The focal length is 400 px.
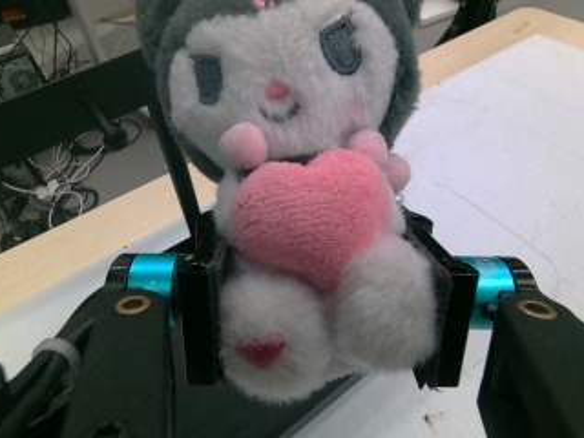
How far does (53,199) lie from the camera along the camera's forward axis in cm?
125.5

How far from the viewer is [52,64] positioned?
5.982 feet

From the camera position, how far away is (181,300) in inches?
3.03

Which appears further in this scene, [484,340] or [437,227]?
[437,227]

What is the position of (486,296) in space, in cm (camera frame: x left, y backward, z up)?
(-4.0, -8.3, -1.6)

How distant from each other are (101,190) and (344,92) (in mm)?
1399

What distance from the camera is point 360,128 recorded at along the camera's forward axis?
86 mm

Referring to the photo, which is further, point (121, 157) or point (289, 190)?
point (121, 157)

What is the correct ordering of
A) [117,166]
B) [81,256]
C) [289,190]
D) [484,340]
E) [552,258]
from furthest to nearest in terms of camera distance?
[117,166] → [81,256] → [552,258] → [484,340] → [289,190]

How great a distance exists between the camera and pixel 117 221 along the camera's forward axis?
38.5 centimetres

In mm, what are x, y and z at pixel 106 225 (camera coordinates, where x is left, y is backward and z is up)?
(184, -383, -6)

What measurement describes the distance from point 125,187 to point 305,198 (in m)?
1.383

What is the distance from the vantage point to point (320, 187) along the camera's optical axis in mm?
75

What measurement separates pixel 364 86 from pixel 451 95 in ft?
1.445

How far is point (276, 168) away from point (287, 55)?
23mm

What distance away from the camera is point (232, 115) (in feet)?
0.275

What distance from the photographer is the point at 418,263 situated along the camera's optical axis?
78 mm

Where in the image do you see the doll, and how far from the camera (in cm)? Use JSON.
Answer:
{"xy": [300, 183], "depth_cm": 7.5}
